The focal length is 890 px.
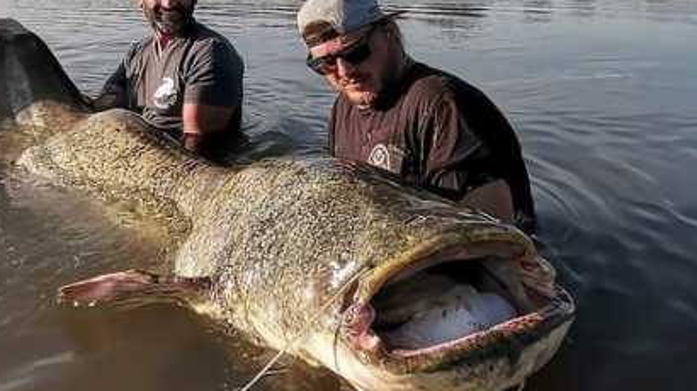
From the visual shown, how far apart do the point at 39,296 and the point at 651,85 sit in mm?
6907

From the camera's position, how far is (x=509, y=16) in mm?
17041

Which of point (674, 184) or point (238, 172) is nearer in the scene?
point (238, 172)

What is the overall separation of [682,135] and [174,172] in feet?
13.1

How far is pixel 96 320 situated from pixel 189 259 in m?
0.46

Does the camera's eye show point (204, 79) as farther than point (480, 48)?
No

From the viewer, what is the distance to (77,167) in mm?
5340

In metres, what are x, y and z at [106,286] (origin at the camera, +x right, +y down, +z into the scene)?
(-0.93, 0.35, 3.36)

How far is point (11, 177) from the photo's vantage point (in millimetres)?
5564

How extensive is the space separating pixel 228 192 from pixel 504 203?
3.72 ft

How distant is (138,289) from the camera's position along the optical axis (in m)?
3.37

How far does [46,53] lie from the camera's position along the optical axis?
6.15m

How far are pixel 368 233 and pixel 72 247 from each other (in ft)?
7.73

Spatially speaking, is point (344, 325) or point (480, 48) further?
point (480, 48)

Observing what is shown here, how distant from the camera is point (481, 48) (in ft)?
40.0

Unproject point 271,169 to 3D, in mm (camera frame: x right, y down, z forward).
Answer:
(-304, -104, 3479)

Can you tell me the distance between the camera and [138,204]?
4.79 m

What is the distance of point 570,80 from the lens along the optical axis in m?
9.44

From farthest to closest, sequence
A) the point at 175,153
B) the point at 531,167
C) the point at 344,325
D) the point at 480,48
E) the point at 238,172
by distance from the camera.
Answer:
1. the point at 480,48
2. the point at 531,167
3. the point at 175,153
4. the point at 238,172
5. the point at 344,325

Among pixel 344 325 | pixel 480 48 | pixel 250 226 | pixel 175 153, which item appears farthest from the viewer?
pixel 480 48

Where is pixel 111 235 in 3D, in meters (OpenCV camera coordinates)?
(-1.23, 0.21, 4.57)

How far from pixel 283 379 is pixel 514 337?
1.14 meters

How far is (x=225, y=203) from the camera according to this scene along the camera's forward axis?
12.0 feet
